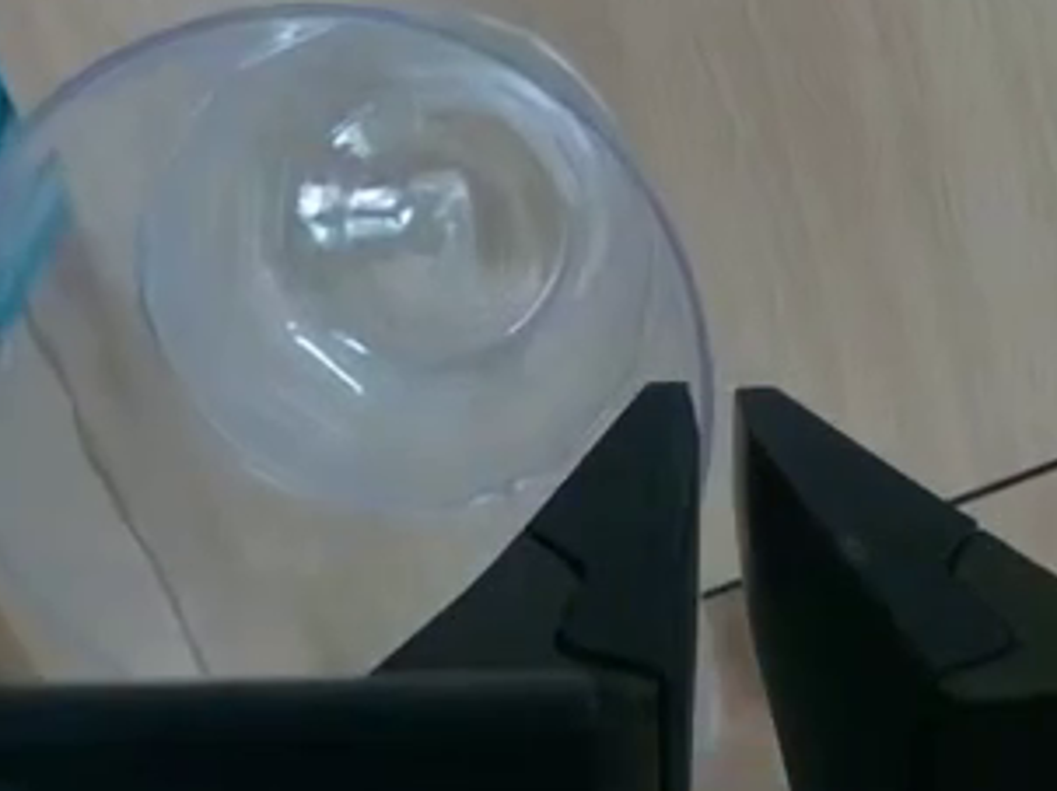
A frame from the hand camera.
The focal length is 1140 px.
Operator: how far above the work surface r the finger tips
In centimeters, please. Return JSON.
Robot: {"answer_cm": 8.1}
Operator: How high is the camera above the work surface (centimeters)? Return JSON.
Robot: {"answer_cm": 18.4}
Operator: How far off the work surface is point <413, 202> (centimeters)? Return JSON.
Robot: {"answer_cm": 1.5}
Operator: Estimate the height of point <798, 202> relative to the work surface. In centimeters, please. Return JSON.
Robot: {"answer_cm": 0.0}
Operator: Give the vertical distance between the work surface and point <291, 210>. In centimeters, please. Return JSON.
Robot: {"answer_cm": 1.7}
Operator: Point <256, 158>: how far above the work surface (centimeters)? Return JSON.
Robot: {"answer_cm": 1.6}
